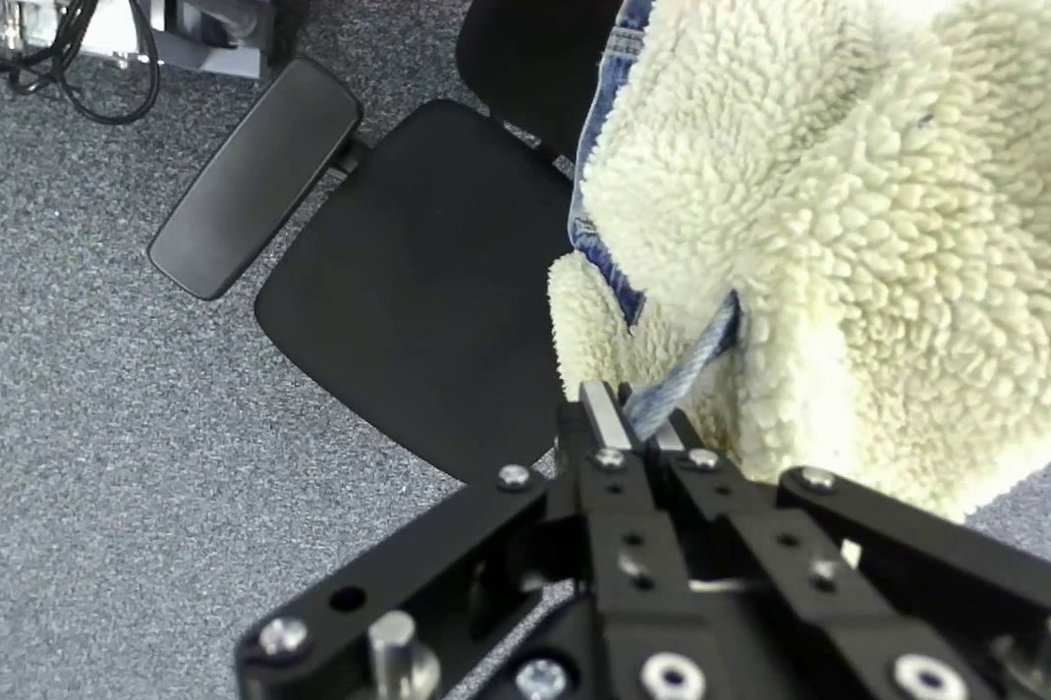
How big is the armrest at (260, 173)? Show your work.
True size ≈ 23.7 cm
Endpoints: (174, 281), (336, 80)
Size in the image = √((336 − 174)² + (281 − 80)²) = 258 px
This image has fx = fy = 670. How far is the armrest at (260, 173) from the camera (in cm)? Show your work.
Distance = focal length × true size / size in the image = 670 × 23.7 / 258 = 61.5 cm
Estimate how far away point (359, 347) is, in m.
0.921
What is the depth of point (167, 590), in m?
1.572
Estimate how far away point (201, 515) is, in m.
1.517
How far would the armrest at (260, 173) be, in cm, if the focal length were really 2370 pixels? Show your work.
Distance = focal length × true size / size in the image = 2370 × 23.7 / 258 = 217.7 cm
